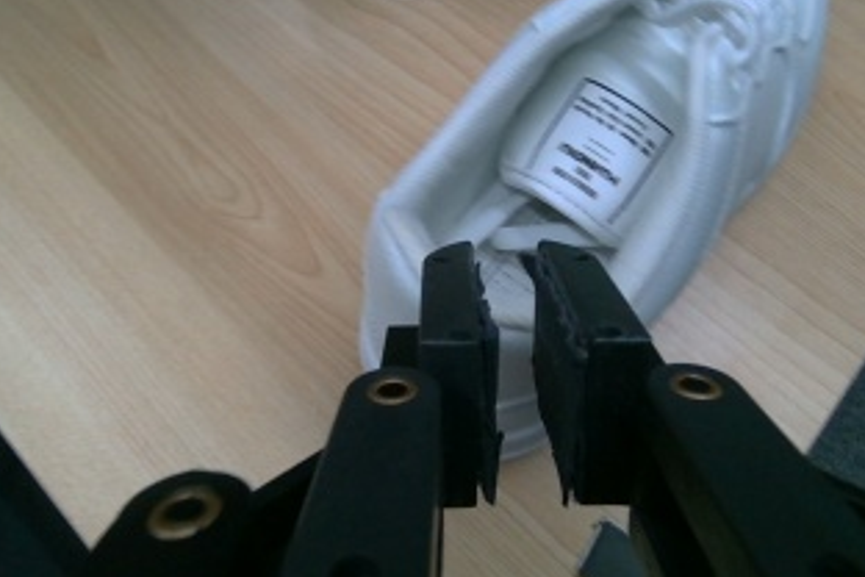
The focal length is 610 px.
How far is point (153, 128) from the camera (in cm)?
26.7
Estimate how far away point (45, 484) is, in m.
0.20
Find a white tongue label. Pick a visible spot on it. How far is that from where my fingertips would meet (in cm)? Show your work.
Where the fingertips would meet: pixel (501, 284), depth ≈ 11.2 cm
White tongue label: pixel (603, 142), depth ≈ 17.1 cm
Forward = object depth - fingertip depth = 17.1 - 11.2 = 5.9 cm
Right of the fingertips ≈ 3.4 cm
Down from the fingertips ≈ -3.7 cm
Distance = √(forward² + right² + down²) = √(5.9² + 3.4² + (-3.7)²) = 7.7 cm
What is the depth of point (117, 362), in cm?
22.4
